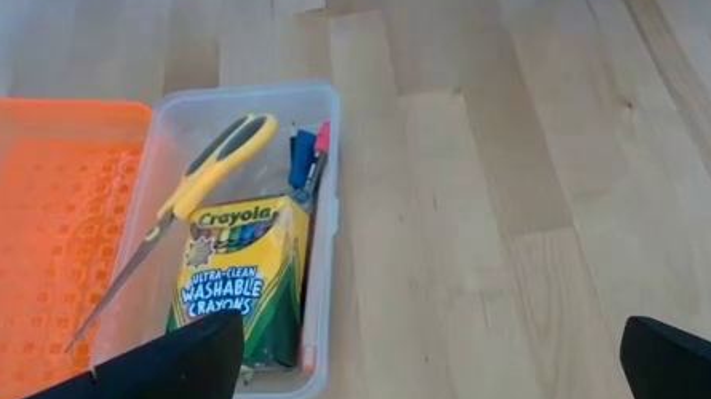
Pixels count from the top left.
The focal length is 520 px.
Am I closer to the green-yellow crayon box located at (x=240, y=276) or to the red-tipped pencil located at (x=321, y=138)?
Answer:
The green-yellow crayon box
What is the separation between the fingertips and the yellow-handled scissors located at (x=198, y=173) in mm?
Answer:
279 millimeters
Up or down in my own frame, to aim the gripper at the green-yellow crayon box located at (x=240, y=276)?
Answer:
Down
